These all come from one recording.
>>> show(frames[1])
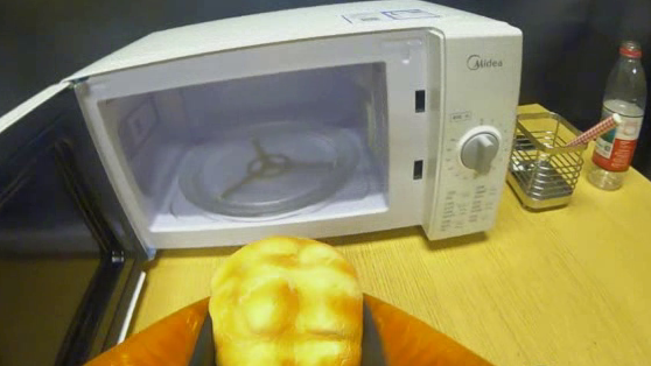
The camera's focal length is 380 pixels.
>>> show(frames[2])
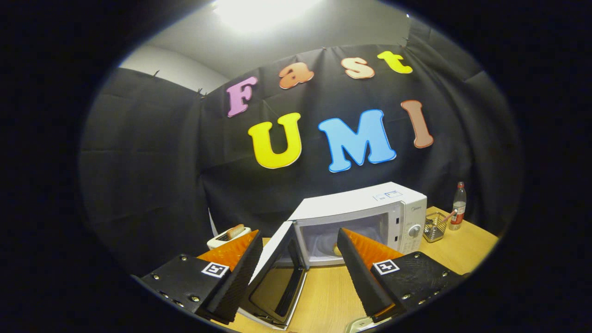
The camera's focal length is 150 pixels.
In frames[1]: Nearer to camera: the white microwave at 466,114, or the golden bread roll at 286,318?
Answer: The golden bread roll.
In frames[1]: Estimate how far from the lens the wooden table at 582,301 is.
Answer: 291 mm.
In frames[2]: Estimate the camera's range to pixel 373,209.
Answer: 344 mm.
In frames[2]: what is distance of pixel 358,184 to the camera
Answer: 691 mm.
